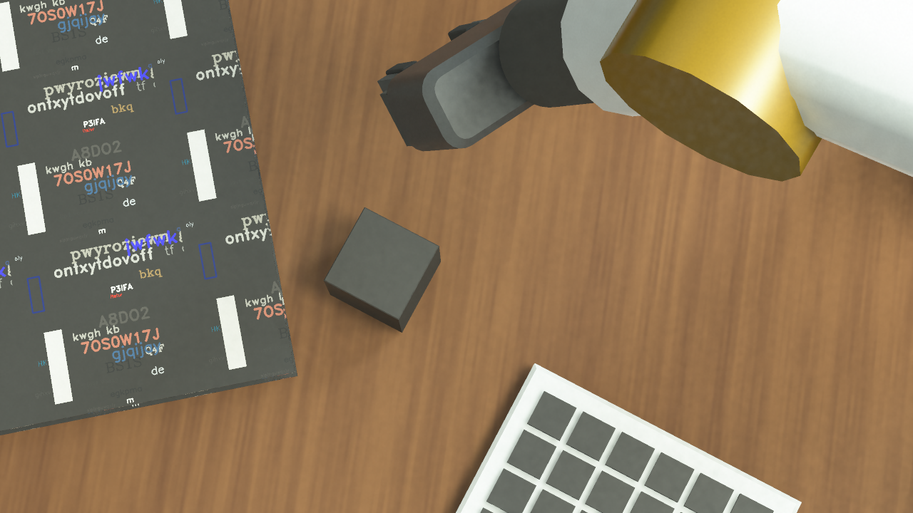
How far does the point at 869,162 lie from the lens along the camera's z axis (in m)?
0.842

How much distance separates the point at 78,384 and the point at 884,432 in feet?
1.167

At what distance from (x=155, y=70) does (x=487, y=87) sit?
245 millimetres

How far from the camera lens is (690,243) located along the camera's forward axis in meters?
0.836

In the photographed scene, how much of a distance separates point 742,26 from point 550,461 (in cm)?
32.9

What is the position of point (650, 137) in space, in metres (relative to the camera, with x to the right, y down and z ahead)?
(0.089, -0.054, 0.846)

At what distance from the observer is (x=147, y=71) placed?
0.841m

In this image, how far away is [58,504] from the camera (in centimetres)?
81.7

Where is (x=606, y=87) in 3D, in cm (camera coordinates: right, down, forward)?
(4.8, -5.4, 58.9)

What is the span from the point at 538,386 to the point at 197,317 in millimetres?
153

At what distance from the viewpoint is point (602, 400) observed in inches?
31.89

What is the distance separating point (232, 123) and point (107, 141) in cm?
5.7

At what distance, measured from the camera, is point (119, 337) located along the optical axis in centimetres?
81.8

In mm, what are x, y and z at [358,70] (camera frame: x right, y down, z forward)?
(-45, -86, 854)

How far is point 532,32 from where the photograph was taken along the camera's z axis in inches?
24.64

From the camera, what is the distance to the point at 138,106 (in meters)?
0.838

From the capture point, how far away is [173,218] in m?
0.828

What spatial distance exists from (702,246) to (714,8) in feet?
1.070
